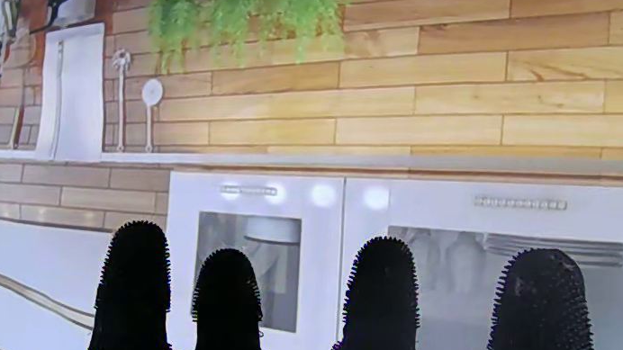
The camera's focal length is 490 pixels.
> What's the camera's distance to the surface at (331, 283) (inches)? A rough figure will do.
The z-distance from the camera to the surface at (331, 283) is 19 in.
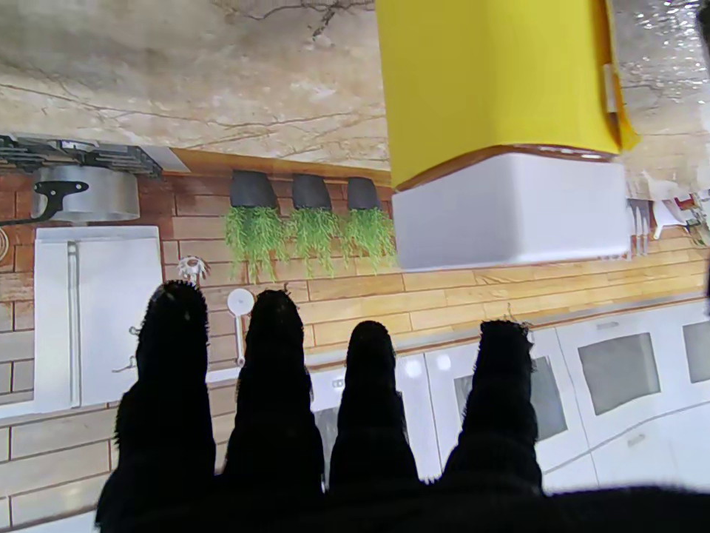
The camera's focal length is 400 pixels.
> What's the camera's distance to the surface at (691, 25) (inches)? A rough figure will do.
The z-distance from the camera to the surface at (691, 25) is 10 in.
